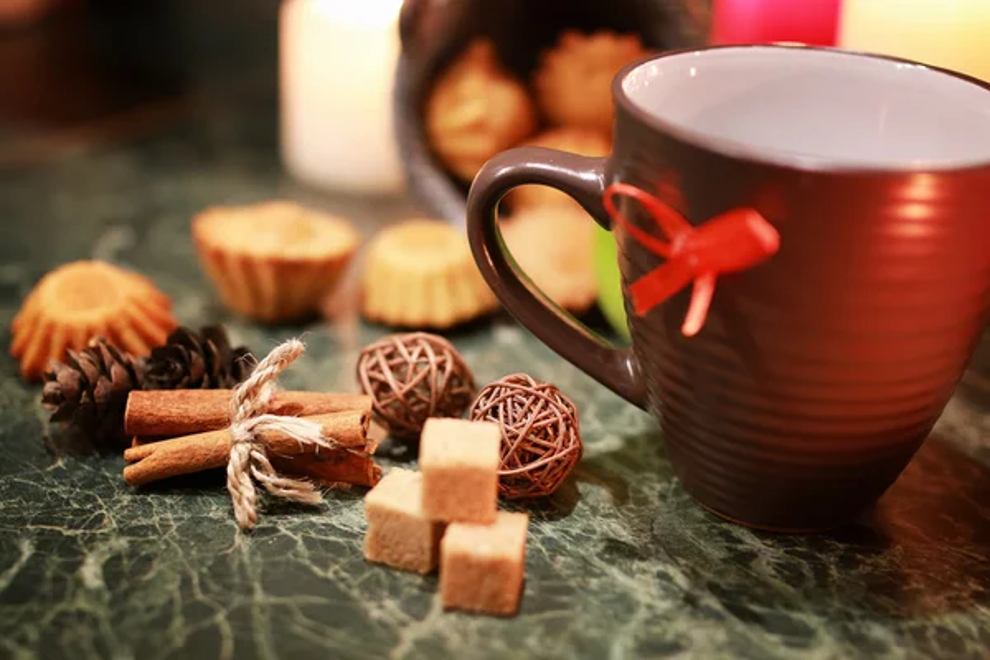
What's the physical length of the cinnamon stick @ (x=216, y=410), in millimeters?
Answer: 66mm
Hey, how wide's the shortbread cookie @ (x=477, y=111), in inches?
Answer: 1.9in
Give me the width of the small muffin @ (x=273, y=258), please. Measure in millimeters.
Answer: 48mm
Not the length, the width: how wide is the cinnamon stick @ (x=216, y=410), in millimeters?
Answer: 10mm
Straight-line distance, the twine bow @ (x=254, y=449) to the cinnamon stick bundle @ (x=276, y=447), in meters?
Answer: 0.006m
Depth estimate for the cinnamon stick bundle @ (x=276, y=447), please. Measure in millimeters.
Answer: 420mm
